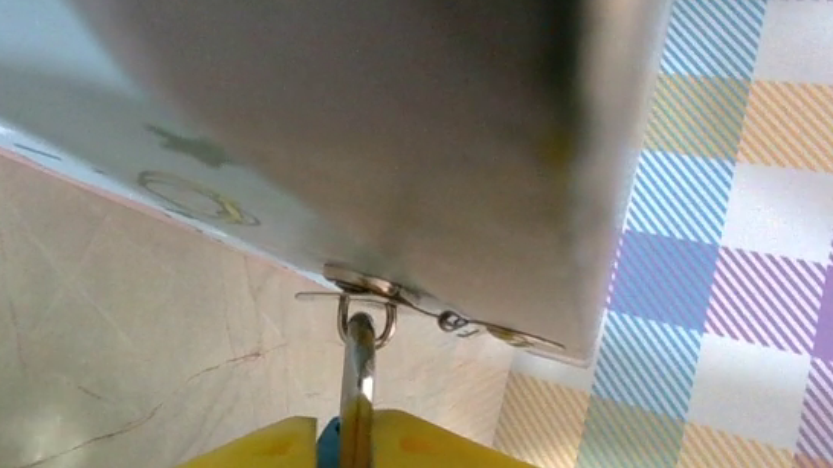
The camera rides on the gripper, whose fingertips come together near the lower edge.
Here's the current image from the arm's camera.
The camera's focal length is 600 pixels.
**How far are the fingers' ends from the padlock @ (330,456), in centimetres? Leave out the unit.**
0.7

